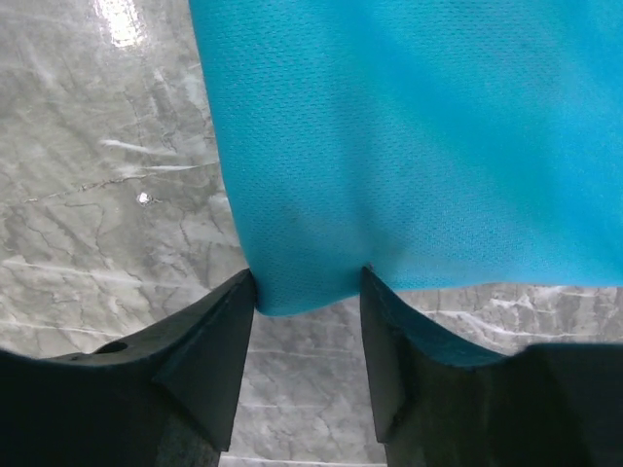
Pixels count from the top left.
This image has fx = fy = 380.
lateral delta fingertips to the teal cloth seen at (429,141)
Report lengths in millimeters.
43 mm to the right.
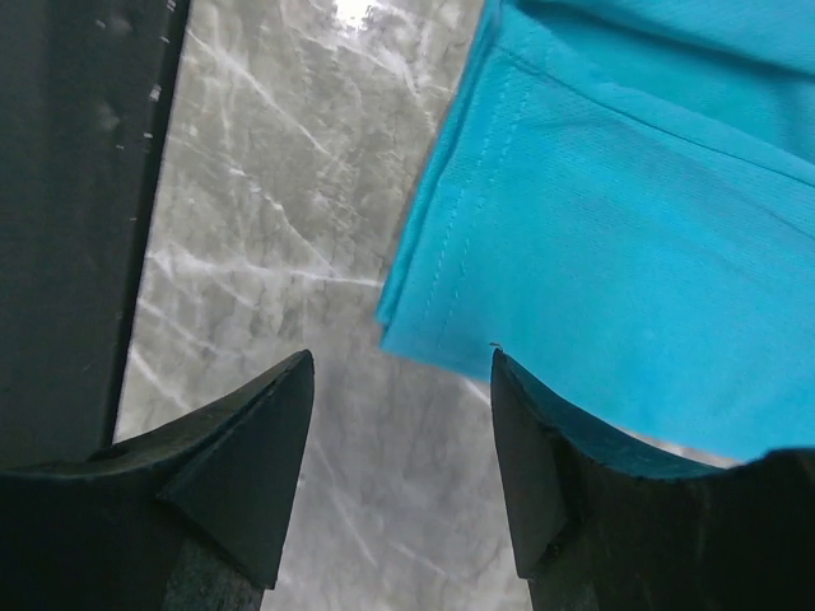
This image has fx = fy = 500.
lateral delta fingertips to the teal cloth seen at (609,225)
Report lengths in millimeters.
65 mm to the right.
